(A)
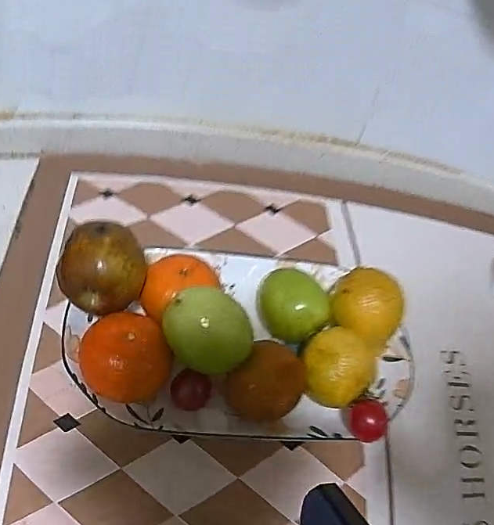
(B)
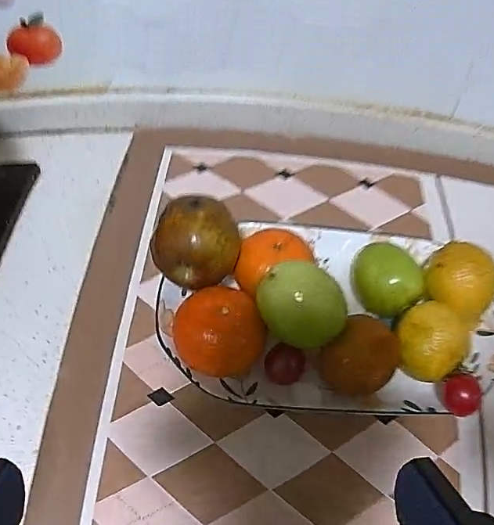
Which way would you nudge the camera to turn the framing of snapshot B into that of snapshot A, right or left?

Right

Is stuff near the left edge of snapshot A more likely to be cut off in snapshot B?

No

